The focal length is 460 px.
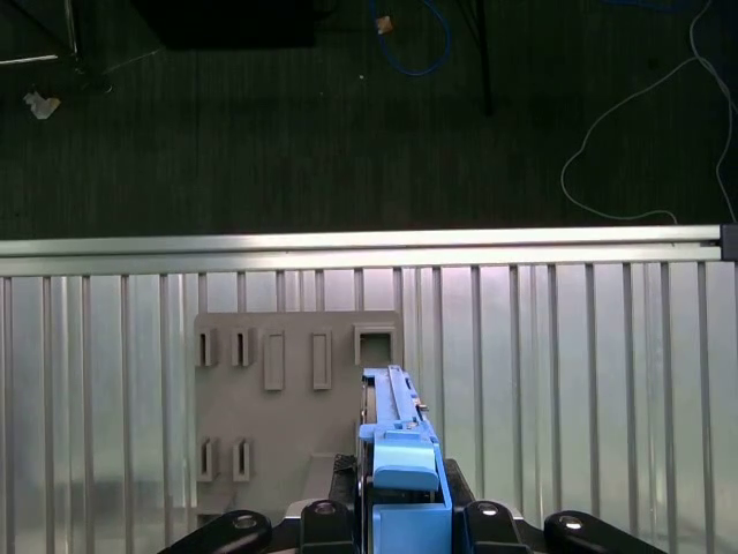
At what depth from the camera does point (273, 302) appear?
18.22 inches

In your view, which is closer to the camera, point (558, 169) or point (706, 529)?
point (706, 529)

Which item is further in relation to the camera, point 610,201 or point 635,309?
point 610,201

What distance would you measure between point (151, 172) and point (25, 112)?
39.1 cm

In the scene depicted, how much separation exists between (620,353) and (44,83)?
1.565m

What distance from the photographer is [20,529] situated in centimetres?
45.5

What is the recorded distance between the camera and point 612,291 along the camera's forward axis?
47.3 centimetres

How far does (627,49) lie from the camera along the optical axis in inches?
52.50

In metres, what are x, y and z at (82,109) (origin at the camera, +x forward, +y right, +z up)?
(1.280, -0.814, 0.492)

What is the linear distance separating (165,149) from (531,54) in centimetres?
109.0

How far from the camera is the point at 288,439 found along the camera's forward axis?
1.479 ft

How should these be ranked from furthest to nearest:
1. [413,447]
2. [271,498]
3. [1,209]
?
[1,209]
[271,498]
[413,447]

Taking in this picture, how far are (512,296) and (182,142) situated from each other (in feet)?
3.734

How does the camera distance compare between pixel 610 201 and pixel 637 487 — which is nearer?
pixel 637 487

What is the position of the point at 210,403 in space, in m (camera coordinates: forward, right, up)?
(0.452, -0.158, -0.120)

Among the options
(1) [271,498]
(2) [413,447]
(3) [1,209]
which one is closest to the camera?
(2) [413,447]

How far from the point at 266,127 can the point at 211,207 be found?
0.275 meters

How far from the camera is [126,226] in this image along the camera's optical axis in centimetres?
128.1

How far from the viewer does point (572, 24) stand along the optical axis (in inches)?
52.31

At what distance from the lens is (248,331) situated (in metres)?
0.443

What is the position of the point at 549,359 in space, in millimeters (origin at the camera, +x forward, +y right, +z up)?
(471, 186, -79)

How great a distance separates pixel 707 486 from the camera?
1.553ft

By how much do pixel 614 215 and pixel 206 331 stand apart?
49.88 inches
